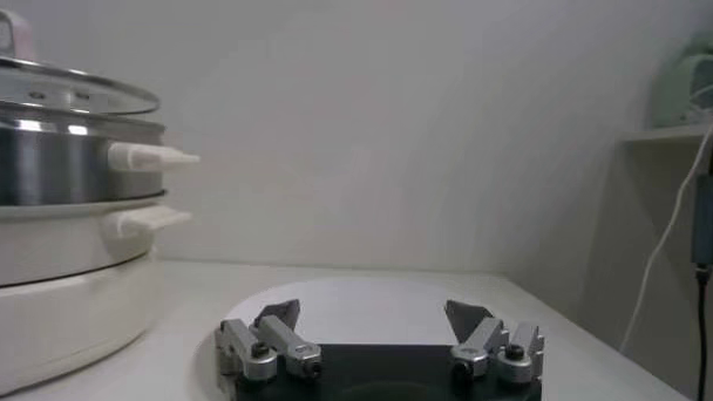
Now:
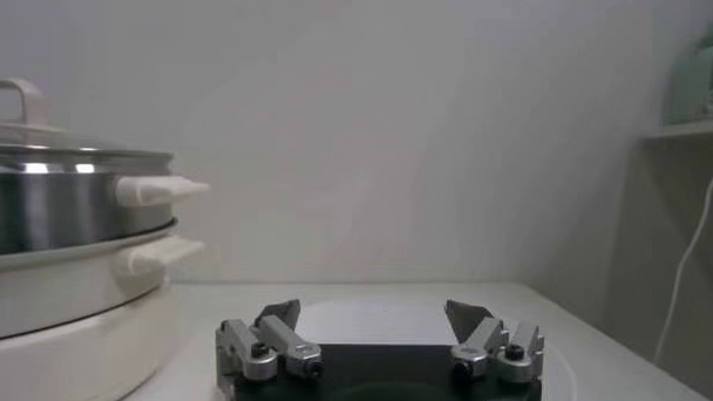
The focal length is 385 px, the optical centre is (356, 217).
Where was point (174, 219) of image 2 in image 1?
[163, 191]
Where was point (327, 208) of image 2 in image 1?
[316, 191]
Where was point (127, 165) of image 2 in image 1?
[119, 131]
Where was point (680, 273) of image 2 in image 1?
[652, 272]
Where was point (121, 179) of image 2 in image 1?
[113, 144]
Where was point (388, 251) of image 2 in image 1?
[373, 237]
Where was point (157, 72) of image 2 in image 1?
[152, 47]
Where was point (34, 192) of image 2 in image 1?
[27, 149]
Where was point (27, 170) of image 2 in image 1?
[21, 127]
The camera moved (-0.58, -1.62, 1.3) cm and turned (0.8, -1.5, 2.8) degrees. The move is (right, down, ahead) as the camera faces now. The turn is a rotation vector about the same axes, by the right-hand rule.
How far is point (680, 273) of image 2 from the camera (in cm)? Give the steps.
Same point in image 1: (652, 272)
Lens distortion: small
Without the rotation = (652, 272) rotated by (-0.8, 1.5, -2.8) degrees = (671, 264)
Shift in x = 671 - 680 = -9 px, too small to triangulate
Depth by eye ≈ 72.6 cm
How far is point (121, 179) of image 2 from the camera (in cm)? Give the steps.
Same point in image 1: (113, 144)
Lens distortion: small
Without the rotation = (113, 144) rotated by (-0.8, 1.5, -2.8) degrees = (124, 162)
Shift in y = 162 - 179 = -17 px
Pixels from centre = 162 - 217 = -55 px
Depth = (focal length * move down - pixels from centre * move ahead) / shift = (385 * (-1.62) - (-55) * 1.3) / (-17) = (-623.7 - (-71.5)) / (-17) = -552.2 / (-17) = 32.5 cm
